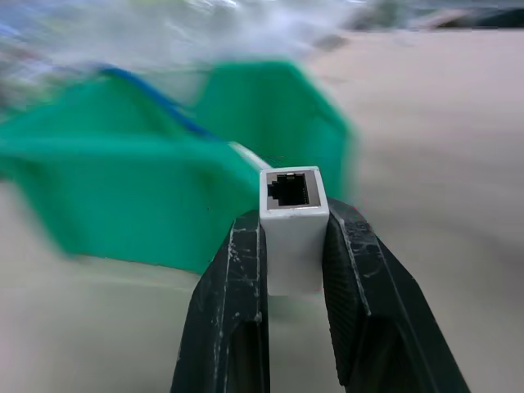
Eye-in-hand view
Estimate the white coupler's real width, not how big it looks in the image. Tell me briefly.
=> I'd say 1.5 cm.
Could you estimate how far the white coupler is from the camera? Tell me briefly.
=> 7.9 cm, roughly.
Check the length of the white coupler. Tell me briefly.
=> Maybe 3.6 cm.
